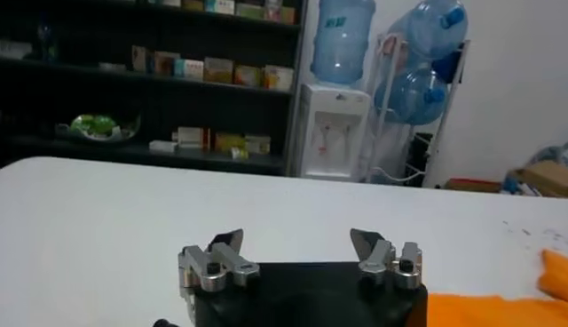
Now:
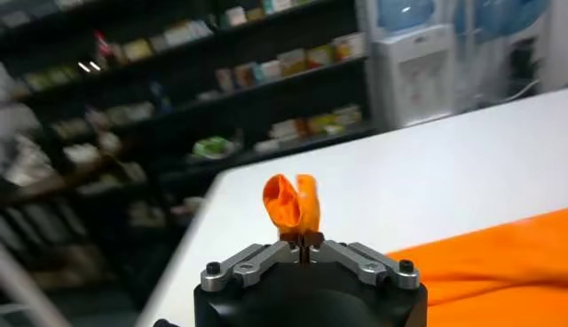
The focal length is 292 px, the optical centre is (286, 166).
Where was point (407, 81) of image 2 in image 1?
[319, 132]
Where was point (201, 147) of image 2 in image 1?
[80, 120]
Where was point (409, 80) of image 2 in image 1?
[321, 131]
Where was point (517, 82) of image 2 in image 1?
[410, 167]
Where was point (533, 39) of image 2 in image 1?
[431, 136]
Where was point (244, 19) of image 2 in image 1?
[179, 4]
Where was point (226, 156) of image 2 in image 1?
[108, 141]
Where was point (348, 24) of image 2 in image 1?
[282, 56]
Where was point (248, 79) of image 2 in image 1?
[166, 69]
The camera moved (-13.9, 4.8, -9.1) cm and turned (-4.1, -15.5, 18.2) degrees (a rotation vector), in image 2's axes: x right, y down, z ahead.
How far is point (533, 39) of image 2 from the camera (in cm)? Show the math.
Same point in image 1: (431, 136)
Lens distortion: small
Corrected for the turn = (431, 136) rotated by (4.1, 15.5, -18.2) degrees = (525, 39)
Parallax in x = 525 - 533 = -8 px, too small to triangulate
Depth ~ 154.7 cm
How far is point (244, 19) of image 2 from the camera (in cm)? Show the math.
Same point in image 1: (179, 4)
Lens distortion: small
Corrected for the turn = (179, 4) rotated by (4.1, 15.5, -18.2) degrees = (213, 19)
Parallax in x = 213 - 244 = -31 px
Pixels from centre = 213 - 286 = -73 px
Depth = (focal length * move right - pixels from centre * move ahead) / parallax = (292 * (-13.9) - (-73) * (-9.1)) / (-31) = (-4058.8 - 664.3) / (-31) = -4723.1 / (-31) = 152.4 cm
